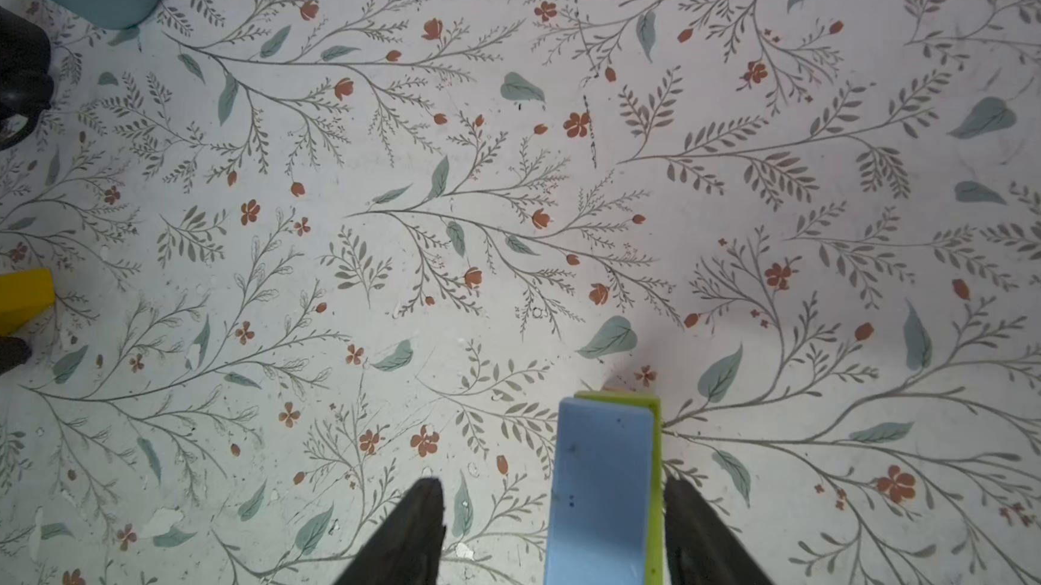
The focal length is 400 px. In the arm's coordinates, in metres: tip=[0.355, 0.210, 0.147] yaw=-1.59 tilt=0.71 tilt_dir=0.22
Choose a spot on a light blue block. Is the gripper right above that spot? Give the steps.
Light blue block: at (598, 515)
Where the gripper would land: (567, 473)
Offset right in the picture ≈ 0.009 m
Offset up in the picture ≈ -0.011 m
Picture right, in the arm's axes = (cos(yaw), sin(yaw)) = (cos(-1.59), sin(-1.59)) = (-0.019, -1.000)
Picture up, in the arm's axes = (-sin(yaw), cos(yaw)) = (1.000, -0.019)
Move = offset right * picture right + offset up * picture up = 0.009 * (-0.019, -1.000) + (-0.011) * (1.000, -0.019) = (-0.011, -0.009) m
Goal = tip + move = (0.355, 0.210) + (-0.011, -0.009) = (0.344, 0.201) m
Distance to move = sqrt((-0.011)^2 + (-0.009)^2) = 0.014 m
Lined up (within 0.02 m)? 0.014 < 0.02, so yes
